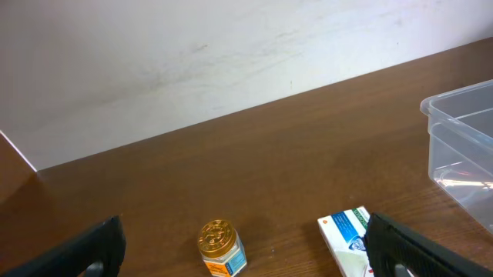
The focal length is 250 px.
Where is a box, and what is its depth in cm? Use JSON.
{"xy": [343, 226], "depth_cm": 24.5}
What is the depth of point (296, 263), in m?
0.254
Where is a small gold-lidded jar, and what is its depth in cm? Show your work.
Location: (221, 249)
Opposite edges: (203, 257), (240, 241)
Apparent span = √((240 - 203)² + (257 - 241)²) = 40 px
True span ≈ 3.9 cm
Distance from the camera = focal length · true span / apparent span = 250 · 3.9 / 40 = 24.4 cm
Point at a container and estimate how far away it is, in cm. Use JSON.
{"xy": [457, 110], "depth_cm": 26.7}
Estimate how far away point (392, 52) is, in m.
0.599
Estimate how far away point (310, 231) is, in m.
0.281
